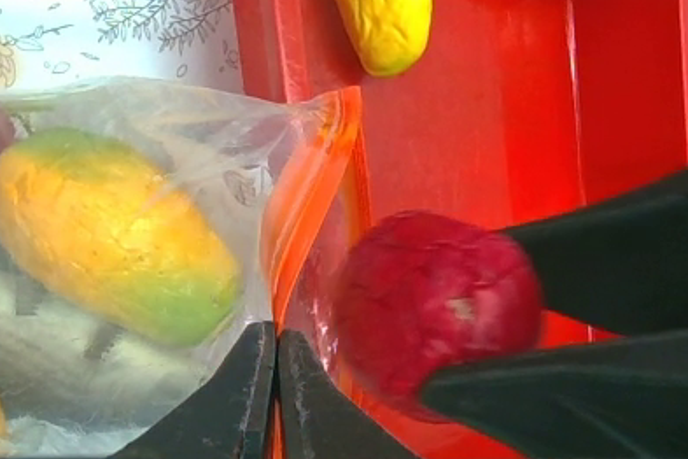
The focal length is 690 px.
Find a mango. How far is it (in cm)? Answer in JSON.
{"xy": [88, 214], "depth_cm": 24.3}
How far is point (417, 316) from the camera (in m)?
0.195
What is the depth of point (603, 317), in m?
0.239
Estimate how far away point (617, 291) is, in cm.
23.1
